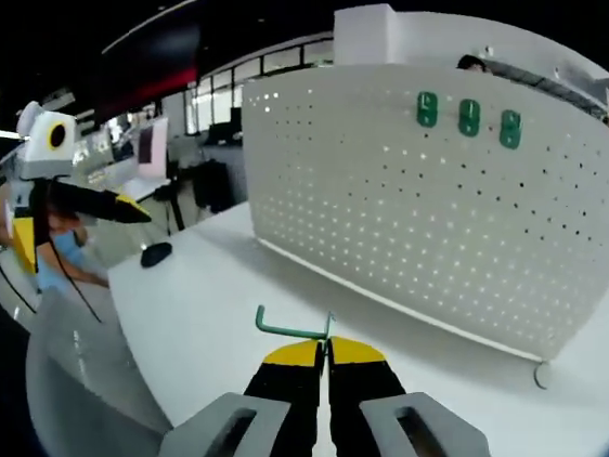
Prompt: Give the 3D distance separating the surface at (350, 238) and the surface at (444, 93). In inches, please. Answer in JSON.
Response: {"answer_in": 10.4}

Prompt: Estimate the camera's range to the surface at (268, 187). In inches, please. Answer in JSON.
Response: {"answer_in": 18.3}

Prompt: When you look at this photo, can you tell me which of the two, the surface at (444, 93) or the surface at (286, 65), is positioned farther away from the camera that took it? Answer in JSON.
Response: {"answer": "surface at (286, 65)"}

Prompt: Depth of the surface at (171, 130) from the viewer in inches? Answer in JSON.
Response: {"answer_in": 170.4}

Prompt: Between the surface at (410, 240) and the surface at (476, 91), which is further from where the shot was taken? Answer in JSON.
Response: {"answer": "surface at (410, 240)"}

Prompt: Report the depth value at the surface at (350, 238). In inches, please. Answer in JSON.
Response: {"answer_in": 14.7}

